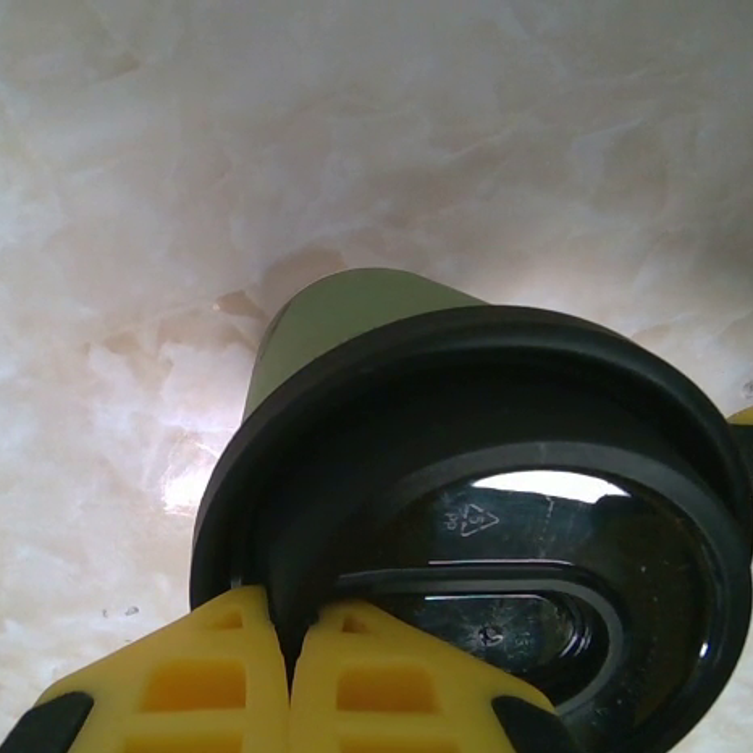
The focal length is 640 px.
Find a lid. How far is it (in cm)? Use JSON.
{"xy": [492, 487], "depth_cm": 8.2}
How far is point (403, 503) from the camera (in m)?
0.075
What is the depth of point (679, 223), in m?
0.190
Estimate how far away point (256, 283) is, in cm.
18.8
